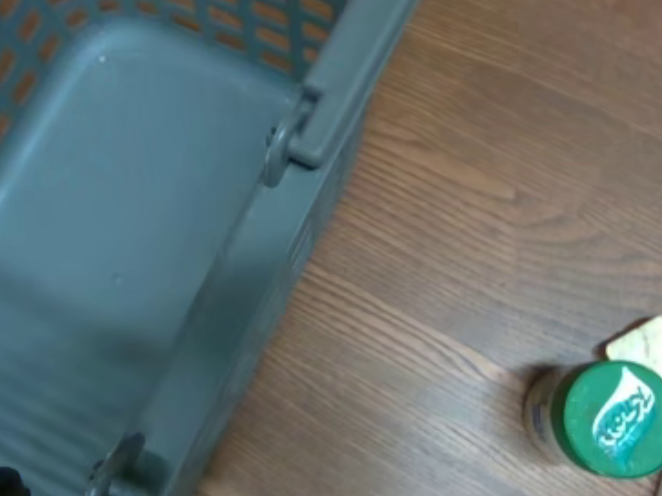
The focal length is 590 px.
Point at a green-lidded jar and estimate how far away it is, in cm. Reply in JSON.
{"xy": [604, 426], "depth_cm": 32.4}
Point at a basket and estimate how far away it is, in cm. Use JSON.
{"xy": [62, 131], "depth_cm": 44.3}
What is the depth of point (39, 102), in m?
0.437
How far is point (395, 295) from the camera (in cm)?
42.7
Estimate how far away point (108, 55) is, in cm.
45.4
